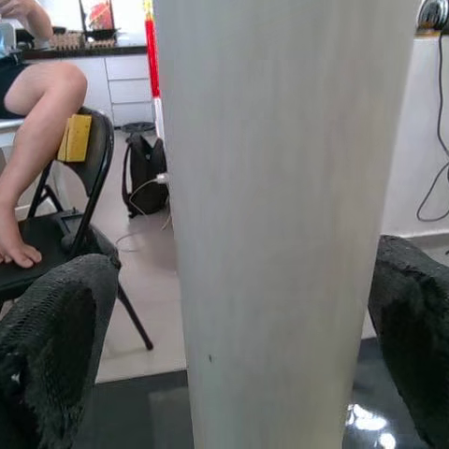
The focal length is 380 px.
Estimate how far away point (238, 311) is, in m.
0.066
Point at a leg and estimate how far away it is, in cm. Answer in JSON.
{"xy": [47, 94], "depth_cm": 91.3}
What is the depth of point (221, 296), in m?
0.066
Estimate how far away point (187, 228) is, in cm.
6.6
